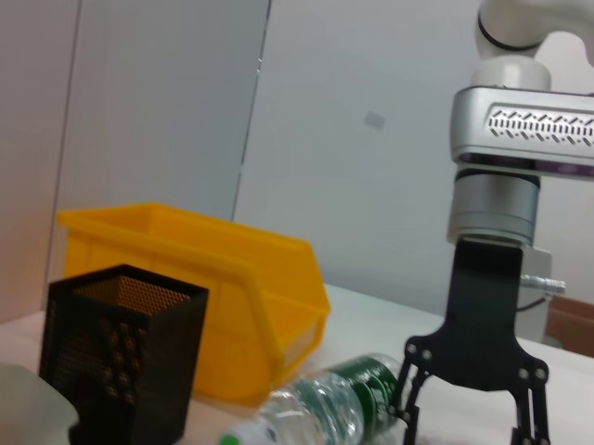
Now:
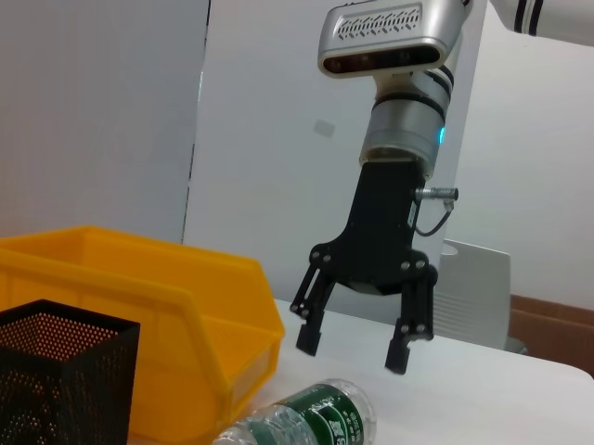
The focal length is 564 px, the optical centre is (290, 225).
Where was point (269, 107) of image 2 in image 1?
[322, 96]
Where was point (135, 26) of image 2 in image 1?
[201, 16]
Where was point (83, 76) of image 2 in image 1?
[154, 63]
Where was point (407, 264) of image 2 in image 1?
moved
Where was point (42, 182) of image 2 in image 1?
[114, 159]
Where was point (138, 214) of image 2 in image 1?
[194, 194]
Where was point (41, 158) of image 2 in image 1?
[114, 138]
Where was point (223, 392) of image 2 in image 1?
[276, 357]
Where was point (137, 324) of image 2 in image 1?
[207, 291]
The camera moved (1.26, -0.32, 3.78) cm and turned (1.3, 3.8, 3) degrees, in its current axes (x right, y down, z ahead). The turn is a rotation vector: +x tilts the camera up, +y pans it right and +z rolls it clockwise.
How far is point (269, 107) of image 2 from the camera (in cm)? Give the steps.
Same point in image 1: (322, 96)
Lens distortion: small
With the camera's turn undone = (322, 96) rotated by (-1.3, -3.8, -3) degrees = (278, 109)
Disparity in x = 278 − 269 = 9 px, too small to triangulate
Estimated depth ≈ 86.2 cm
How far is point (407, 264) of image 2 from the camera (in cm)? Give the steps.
Same point in image 1: it moved, so can't triangulate
Estimated depth ≈ 40.8 cm
